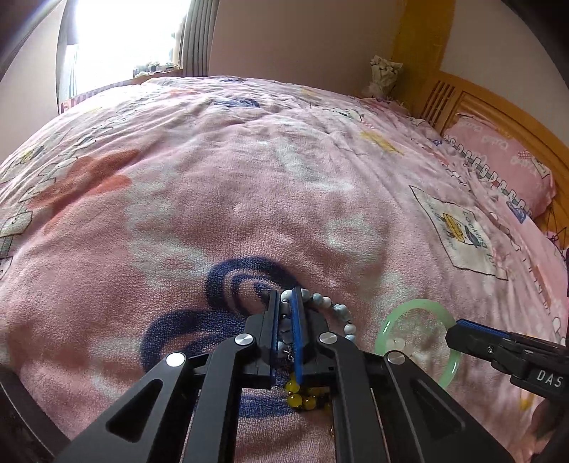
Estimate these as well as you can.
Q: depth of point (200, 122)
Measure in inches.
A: ~13.0 in
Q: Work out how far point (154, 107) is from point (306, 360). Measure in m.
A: ~0.560 m
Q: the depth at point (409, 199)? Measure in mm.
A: ~269 mm
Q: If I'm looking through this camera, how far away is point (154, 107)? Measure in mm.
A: ~369 mm
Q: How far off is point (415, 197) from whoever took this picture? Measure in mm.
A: ~288 mm
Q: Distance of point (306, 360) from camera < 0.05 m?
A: no
